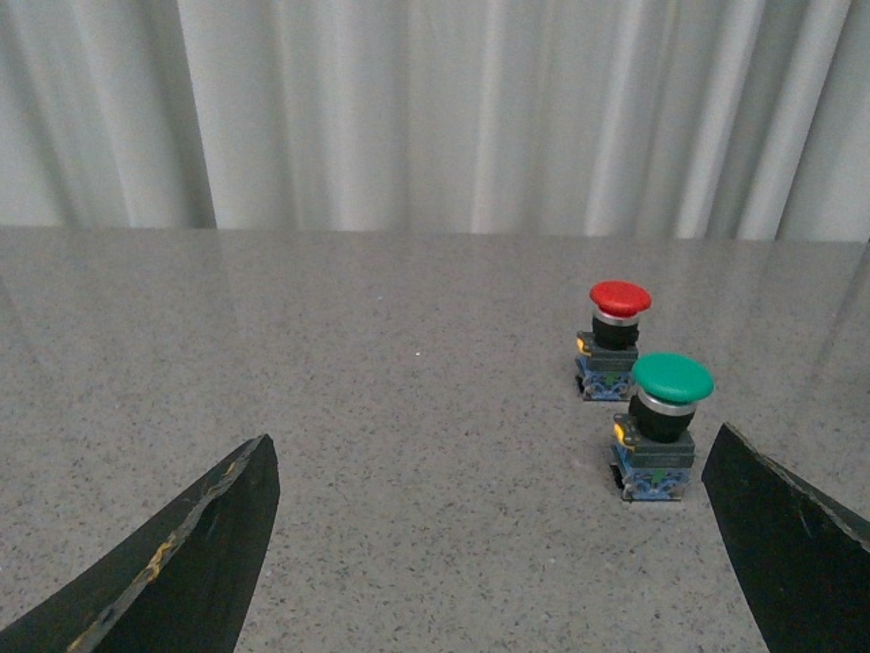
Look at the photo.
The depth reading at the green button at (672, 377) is 26.1 centimetres.
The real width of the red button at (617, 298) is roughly 3.4 centimetres.
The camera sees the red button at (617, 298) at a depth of 33.6 centimetres.
